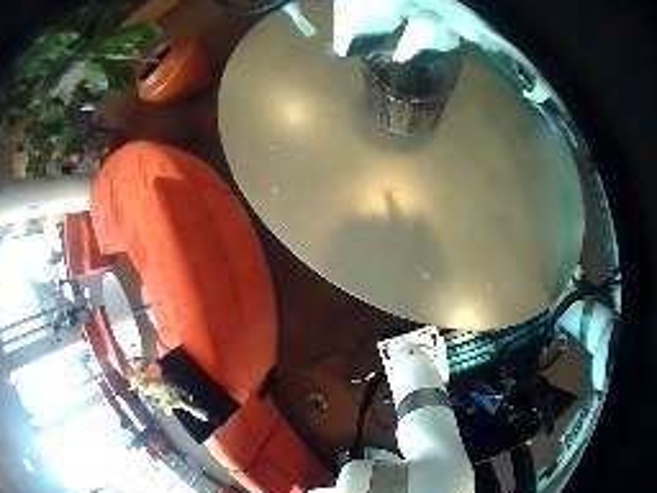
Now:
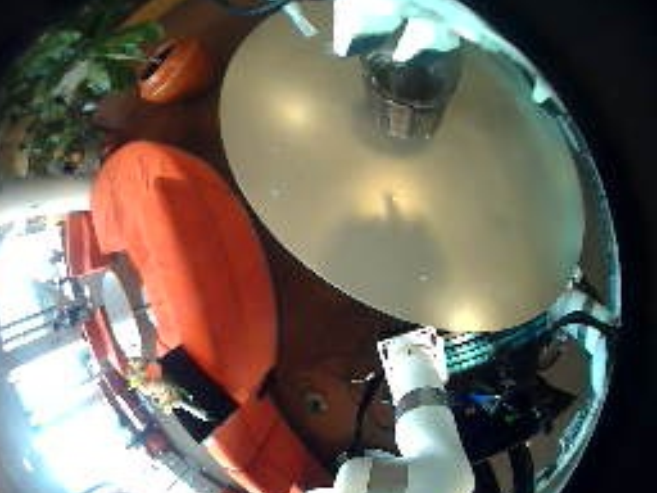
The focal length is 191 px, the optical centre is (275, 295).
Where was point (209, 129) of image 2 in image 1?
[208, 129]
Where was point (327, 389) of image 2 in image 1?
[327, 388]
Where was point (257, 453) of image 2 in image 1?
[258, 453]
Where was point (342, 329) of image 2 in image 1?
[342, 329]
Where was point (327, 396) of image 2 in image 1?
[327, 396]
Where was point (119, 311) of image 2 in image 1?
[119, 312]
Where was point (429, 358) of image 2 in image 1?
[430, 358]
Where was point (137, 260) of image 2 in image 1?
[136, 261]
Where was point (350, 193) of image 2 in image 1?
[349, 192]
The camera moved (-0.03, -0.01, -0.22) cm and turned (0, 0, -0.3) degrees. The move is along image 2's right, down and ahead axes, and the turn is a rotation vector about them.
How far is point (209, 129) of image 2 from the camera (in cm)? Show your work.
In image 1: (208, 129)
Lens distortion: too large to triangulate
Estimated depth: about 108.5 cm
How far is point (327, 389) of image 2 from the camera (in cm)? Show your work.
In image 1: (327, 388)
Lens distortion: too large to triangulate
Estimated depth: about 117.6 cm
